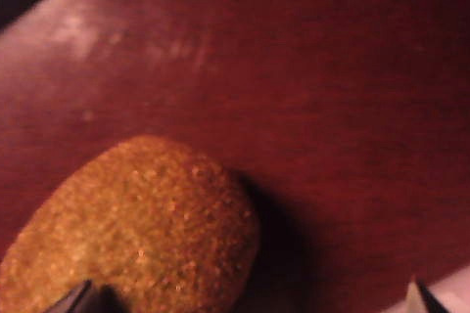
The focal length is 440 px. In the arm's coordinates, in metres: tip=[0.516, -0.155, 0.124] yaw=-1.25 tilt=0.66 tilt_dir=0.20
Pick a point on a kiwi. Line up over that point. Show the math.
Kiwi: at (133, 238)
Going straight down, the gripper lands at: (250, 265)
Offset right in the picture ≈ -0.028 m
Offset up in the picture ≈ 0.008 m
Picture right, in the arm's axes = (cos(yaw), sin(yaw)) = (cos(-1.25), sin(-1.25)) = (0.315, -0.949)
Picture up, in the arm's axes = (-sin(yaw), cos(yaw)) = (0.949, 0.315)
Move = offset right · picture right + offset up · picture up = -0.028 · (0.315, -0.949) + 0.008 · (0.949, 0.315) = (-0.001, 0.029) m
Goal = tip + move = (0.516, -0.155) + (-0.001, 0.029) = (0.515, -0.126) m
Distance to move = √((-0.001)² + 0.029²) = 0.029 m
Lined up before moving (within 0.02 m)? 0.029 ≥ 0.02, so no
